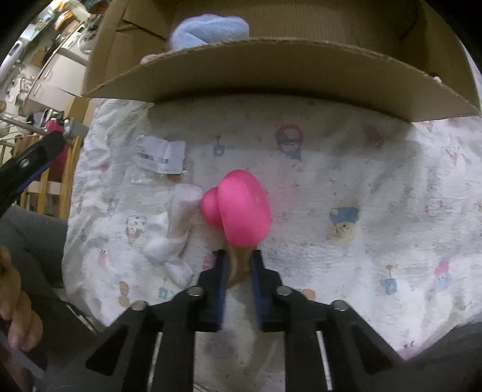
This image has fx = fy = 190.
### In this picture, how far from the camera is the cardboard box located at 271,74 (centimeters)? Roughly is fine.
It's roughly 9 cm from the lens.

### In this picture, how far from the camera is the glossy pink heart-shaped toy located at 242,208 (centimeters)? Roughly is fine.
It's roughly 10 cm from the lens.

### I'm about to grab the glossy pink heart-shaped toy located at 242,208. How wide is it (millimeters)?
I'd put it at 39 mm.

